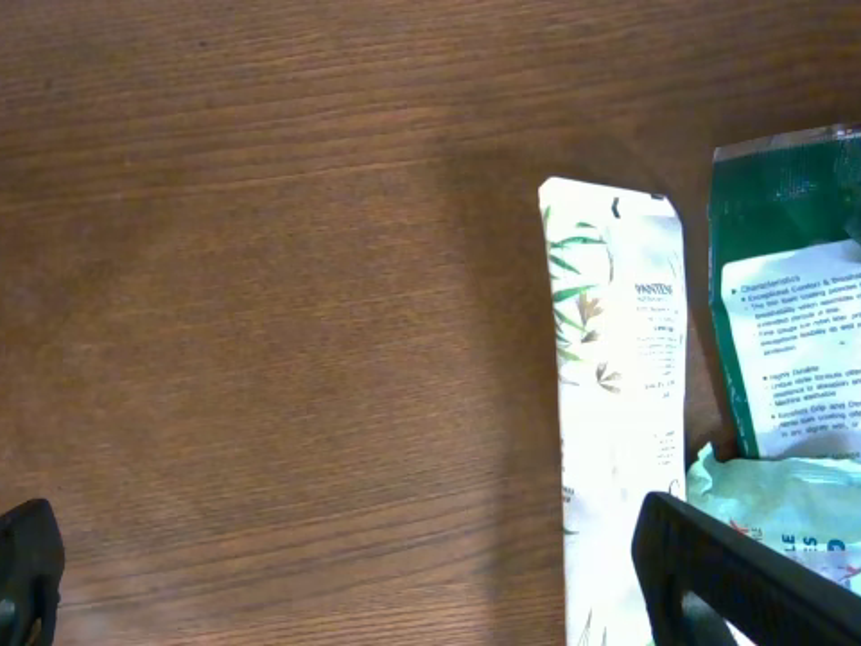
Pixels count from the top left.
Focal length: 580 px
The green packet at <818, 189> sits 237 millimeters from the gripper's fingertips.
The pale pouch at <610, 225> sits 157 millimeters from the gripper's fingertips.
